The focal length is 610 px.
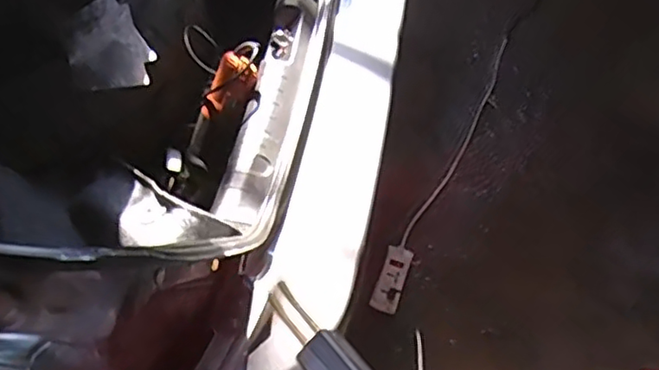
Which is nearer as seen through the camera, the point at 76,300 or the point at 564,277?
the point at 76,300

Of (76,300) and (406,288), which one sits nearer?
(76,300)

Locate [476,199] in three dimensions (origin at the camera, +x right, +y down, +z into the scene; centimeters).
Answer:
(38.6, 3.7, 159.5)

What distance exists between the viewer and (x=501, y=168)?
162.3 centimetres

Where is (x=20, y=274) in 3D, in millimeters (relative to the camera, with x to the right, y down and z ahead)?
(-219, 63, 432)

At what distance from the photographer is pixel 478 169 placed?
162.7cm

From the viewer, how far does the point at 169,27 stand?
922mm

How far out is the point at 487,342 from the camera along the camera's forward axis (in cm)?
141.0

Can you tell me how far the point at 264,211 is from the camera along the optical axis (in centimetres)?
83.7

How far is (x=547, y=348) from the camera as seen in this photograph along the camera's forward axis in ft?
4.537

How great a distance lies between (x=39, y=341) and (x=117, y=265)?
0.245ft

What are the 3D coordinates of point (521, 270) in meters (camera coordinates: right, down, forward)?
(0.469, 0.208, 1.490)

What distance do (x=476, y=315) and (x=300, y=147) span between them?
763mm

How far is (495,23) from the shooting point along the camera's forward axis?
173.6 centimetres

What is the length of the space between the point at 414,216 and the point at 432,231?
59 millimetres

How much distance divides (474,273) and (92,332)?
114.8cm

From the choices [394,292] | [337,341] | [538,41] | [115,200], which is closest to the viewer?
[337,341]

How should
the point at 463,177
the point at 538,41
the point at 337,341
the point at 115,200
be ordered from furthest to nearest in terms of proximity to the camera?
1. the point at 538,41
2. the point at 463,177
3. the point at 115,200
4. the point at 337,341

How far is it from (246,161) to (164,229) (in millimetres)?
177

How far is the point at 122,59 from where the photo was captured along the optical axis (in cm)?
85.8

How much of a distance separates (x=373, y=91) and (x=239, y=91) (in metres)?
0.226

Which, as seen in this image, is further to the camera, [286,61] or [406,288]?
[406,288]

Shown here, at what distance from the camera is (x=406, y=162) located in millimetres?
1603
